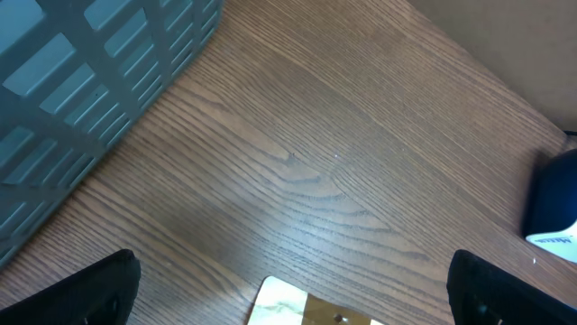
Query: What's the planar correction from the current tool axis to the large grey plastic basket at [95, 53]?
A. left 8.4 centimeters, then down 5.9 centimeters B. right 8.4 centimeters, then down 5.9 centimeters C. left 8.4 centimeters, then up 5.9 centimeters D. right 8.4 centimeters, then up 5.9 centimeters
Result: C
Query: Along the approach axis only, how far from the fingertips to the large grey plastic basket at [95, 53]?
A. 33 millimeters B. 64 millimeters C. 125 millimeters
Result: B
